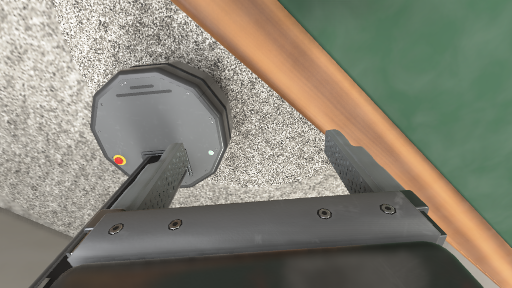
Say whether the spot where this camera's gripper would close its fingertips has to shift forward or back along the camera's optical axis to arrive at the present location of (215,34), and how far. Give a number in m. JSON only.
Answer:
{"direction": "forward", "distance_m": 0.043}

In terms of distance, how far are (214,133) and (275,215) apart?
734 millimetres

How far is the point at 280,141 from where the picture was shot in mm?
1091

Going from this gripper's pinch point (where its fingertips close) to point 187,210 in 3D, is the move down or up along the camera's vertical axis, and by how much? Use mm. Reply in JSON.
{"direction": "down", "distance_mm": 22}

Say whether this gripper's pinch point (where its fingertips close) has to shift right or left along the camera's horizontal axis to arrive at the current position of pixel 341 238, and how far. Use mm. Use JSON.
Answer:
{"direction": "right", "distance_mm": 26}

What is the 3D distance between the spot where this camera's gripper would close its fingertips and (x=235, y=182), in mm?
1081

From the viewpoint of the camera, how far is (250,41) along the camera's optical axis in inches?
8.21

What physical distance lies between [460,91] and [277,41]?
0.21 m

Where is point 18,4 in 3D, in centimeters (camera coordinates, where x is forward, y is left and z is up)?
(80.6, 93.1, 54.7)

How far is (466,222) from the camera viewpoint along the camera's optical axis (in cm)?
33.1

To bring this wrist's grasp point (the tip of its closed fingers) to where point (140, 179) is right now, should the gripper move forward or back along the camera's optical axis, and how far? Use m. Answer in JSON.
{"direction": "back", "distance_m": 0.044}

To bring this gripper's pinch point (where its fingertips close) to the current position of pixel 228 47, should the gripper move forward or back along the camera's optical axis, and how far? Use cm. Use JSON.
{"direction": "forward", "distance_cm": 5.0}

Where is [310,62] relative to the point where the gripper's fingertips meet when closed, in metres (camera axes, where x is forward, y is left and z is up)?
(0.054, -0.059, 0.089)

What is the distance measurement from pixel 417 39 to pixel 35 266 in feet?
6.42

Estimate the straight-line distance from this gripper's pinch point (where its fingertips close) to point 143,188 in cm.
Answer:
8.3

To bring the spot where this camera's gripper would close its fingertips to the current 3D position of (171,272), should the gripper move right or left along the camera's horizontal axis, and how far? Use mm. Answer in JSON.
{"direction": "left", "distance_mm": 21}

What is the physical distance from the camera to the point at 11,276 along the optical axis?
112.9 cm

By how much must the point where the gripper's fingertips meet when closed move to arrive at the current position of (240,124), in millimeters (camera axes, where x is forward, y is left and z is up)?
(881, 78, 102)

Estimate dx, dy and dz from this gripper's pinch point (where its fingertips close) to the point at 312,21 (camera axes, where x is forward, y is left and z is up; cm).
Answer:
(3.0, -5.4, 11.8)

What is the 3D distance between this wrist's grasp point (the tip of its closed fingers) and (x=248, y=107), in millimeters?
860
